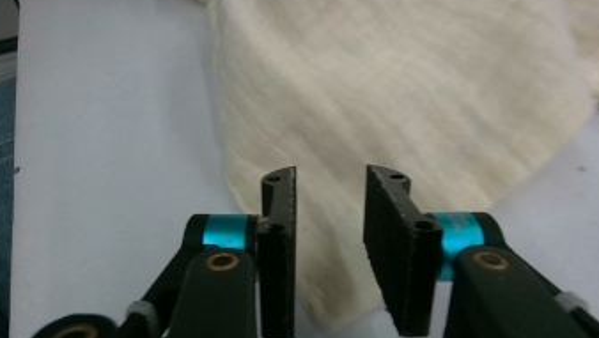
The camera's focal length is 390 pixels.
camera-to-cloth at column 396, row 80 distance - 16.1 cm
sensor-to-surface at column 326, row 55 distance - 17.2 cm
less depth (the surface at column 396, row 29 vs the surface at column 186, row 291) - The surface at column 186, row 291
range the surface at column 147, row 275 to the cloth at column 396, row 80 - 12.0 cm
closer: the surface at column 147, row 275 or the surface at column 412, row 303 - The surface at column 412, row 303
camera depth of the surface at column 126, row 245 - 13.1 cm
